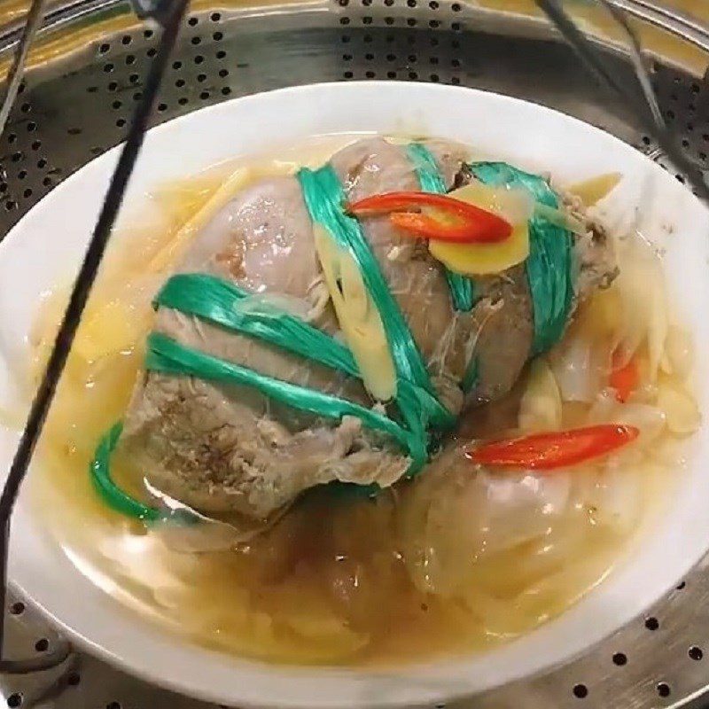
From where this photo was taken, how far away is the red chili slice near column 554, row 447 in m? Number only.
0.468

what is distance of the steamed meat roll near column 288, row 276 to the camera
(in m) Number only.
0.430

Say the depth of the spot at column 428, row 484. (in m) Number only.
0.467

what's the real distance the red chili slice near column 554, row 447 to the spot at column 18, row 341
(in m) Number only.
0.174

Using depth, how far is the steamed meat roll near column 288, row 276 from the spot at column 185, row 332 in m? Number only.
0.033

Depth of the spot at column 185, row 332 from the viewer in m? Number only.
0.429

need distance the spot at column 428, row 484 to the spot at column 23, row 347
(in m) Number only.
0.137

